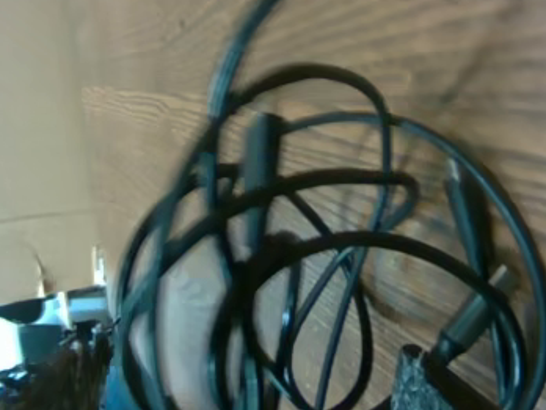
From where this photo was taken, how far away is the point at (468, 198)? It's about 168 mm away.
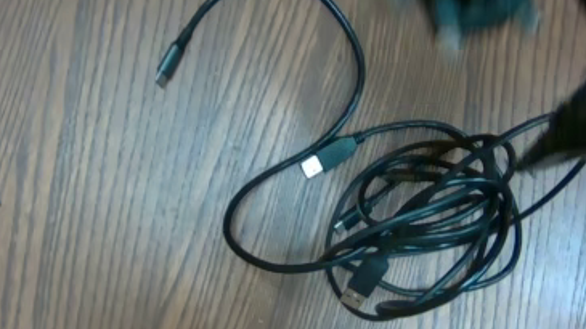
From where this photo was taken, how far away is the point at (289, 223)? It's about 354 mm away.
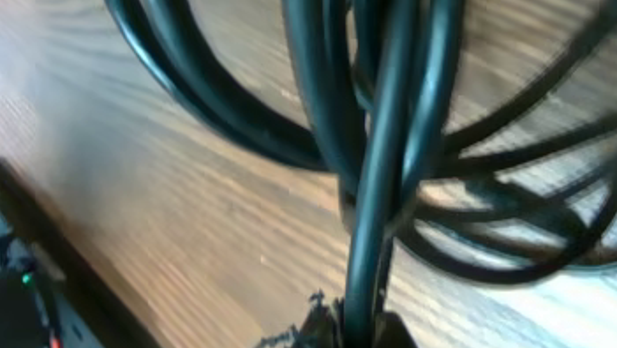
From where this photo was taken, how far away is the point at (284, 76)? It's about 230 mm away.
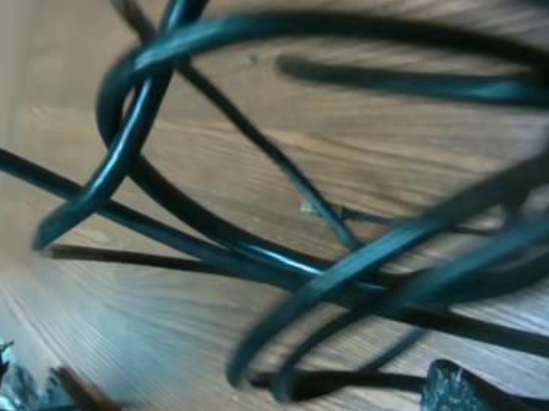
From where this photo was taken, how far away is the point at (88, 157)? It's about 684 mm away.
